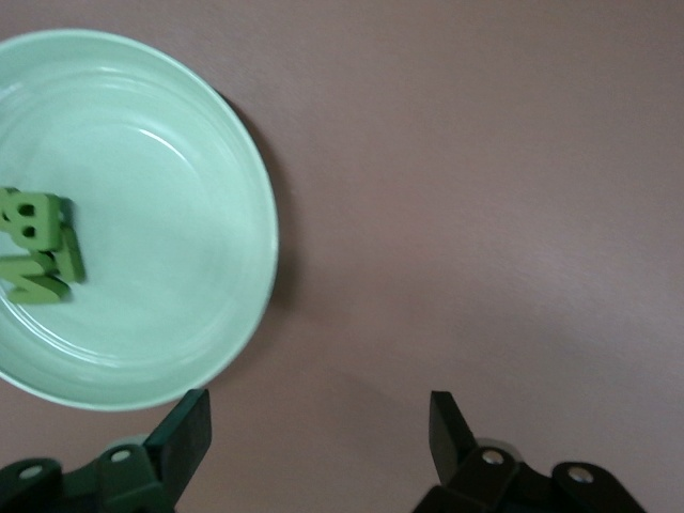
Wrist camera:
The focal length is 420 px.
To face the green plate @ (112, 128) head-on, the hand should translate twelve centimetres left and thirteen centimetres up.
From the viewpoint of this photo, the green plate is twenty-three centimetres away.
